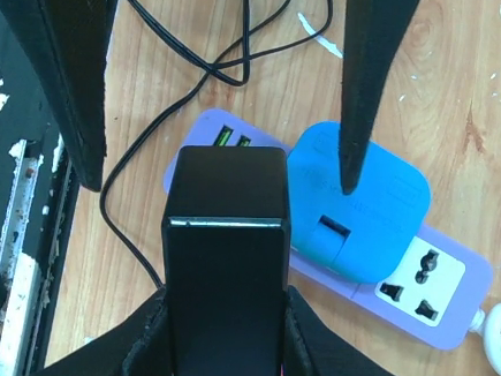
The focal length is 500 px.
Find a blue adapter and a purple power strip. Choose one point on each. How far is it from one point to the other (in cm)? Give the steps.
Blue adapter: at (353, 230), depth ≈ 21.3 cm
Purple power strip: at (445, 335), depth ≈ 22.8 cm
Offset across the image ≈ 6.7 cm
Depth offset = 22.8 − 21.3 = 1.5 cm
Straight-line distance = √(offset across the image² + depth offset²) = √(6.7² + 1.5²) = 6.9 cm
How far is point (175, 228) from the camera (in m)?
0.111
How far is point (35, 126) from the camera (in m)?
0.257
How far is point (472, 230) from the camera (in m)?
0.265
